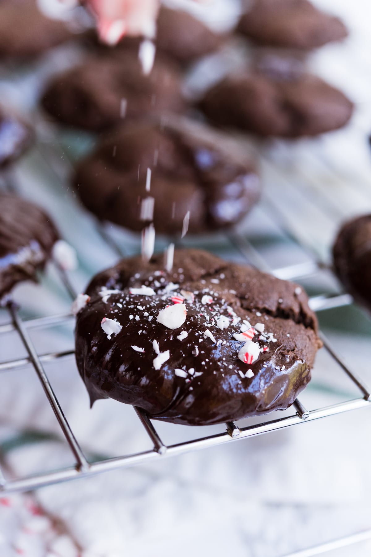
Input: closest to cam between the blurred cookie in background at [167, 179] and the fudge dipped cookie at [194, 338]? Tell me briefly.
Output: That would be the fudge dipped cookie.
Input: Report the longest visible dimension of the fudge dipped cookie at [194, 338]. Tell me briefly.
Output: Roughly 2.5 inches at its longest.
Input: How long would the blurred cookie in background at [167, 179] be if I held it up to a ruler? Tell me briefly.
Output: I'd put the blurred cookie in background at [167, 179] at 2.5 inches.
